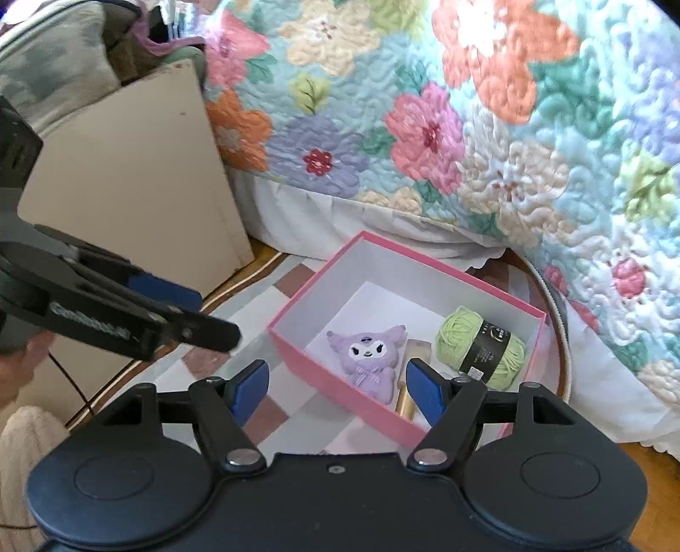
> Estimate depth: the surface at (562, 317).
approx. 308 mm
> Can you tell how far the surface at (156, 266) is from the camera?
approx. 423 mm
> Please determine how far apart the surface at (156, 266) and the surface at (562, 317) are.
approx. 561 mm
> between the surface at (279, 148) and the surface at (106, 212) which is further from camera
the surface at (279, 148)
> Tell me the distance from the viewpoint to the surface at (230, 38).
approx. 341 mm
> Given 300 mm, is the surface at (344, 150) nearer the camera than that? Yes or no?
no
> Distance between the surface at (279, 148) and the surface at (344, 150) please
approx. 102 mm
